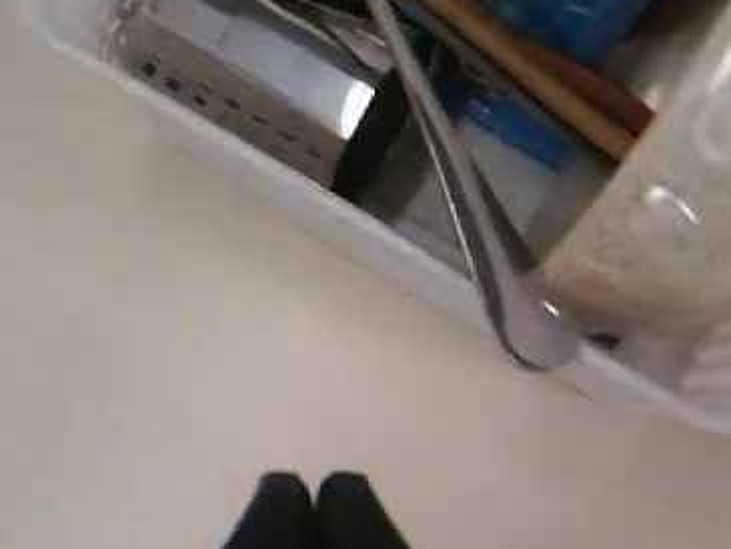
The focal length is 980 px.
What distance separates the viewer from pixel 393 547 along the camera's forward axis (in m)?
0.10

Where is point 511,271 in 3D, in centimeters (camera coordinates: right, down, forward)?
(3.3, -0.1, 22.9)

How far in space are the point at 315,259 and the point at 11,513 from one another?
132 millimetres

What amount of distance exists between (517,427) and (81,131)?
0.18 m

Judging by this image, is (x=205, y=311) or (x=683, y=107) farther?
(x=205, y=311)

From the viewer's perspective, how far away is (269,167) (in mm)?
250

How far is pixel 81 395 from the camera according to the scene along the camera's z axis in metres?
0.33

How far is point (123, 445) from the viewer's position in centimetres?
32.1

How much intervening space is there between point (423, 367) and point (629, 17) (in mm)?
121

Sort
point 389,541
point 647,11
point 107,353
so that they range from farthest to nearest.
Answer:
1. point 107,353
2. point 647,11
3. point 389,541

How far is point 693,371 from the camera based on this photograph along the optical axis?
11.65 inches

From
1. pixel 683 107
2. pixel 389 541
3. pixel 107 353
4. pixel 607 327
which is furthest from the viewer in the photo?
pixel 107 353

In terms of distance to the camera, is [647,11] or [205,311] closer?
[647,11]

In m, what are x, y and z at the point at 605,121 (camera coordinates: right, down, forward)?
(0.064, -0.041, 0.271)

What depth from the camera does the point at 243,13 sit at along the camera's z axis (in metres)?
0.28

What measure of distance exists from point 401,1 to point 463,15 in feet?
0.06

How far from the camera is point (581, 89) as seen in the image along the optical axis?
10.77 inches

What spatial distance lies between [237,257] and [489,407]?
97 mm

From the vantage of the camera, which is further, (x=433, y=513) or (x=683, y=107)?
(x=433, y=513)

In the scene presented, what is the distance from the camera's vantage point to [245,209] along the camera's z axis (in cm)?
33.6

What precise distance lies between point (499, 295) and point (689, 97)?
5.7 cm

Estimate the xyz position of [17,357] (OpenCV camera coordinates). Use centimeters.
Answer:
(-11.9, 2.8, 33.0)

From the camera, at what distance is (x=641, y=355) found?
306mm
